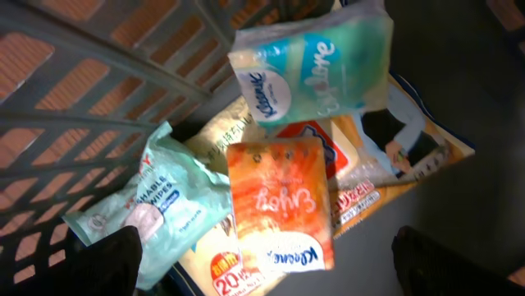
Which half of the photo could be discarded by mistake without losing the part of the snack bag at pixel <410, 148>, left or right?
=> Left
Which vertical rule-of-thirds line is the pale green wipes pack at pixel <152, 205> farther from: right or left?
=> Right
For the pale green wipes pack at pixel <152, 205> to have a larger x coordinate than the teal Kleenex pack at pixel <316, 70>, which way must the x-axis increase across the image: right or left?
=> Left
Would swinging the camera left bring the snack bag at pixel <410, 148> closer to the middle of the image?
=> No
